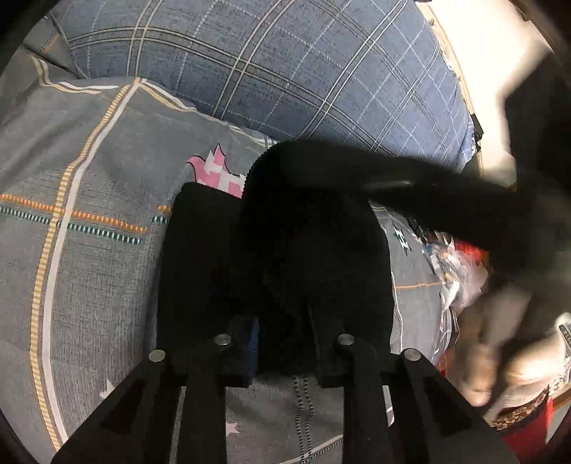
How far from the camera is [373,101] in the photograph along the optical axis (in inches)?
13.00

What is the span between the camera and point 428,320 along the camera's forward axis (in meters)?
0.422

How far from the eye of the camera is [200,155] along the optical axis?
20.9cm

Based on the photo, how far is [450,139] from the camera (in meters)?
0.467

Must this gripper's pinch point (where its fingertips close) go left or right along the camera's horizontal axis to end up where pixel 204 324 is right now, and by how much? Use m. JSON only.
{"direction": "left", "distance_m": 0.048}

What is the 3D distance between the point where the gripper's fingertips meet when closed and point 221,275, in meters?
0.044

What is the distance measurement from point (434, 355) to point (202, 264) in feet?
1.984

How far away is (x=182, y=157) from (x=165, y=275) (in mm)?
125

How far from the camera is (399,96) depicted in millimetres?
333

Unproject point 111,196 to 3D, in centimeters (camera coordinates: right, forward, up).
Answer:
(-12.9, 12.5, 3.2)

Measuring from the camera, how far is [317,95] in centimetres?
29.8

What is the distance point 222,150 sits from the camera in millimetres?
236

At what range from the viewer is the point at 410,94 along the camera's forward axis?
0.333m

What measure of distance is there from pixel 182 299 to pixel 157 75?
0.288 m

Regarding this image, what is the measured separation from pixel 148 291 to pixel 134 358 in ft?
0.142

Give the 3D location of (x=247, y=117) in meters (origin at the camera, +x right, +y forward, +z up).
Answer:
(-0.056, 0.306, 0.191)

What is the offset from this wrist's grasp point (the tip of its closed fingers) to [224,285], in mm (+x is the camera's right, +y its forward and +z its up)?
(-39, 9, 4)

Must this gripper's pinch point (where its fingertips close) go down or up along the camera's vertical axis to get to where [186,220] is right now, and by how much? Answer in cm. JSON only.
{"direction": "up", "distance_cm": 4.8}

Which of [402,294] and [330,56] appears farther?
[402,294]

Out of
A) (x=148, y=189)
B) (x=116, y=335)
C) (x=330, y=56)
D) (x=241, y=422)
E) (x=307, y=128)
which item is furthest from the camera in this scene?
(x=307, y=128)

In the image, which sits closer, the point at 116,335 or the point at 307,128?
the point at 116,335

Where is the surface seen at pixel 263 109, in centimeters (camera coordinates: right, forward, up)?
(-3.1, 29.9, 20.3)

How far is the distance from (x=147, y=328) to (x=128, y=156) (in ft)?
0.476

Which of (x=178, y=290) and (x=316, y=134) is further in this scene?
(x=316, y=134)

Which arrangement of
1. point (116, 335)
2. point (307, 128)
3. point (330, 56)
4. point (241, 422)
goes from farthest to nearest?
point (307, 128) > point (330, 56) > point (241, 422) > point (116, 335)

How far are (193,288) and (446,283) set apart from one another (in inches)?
31.07

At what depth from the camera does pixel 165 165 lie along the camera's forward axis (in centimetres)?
17.2
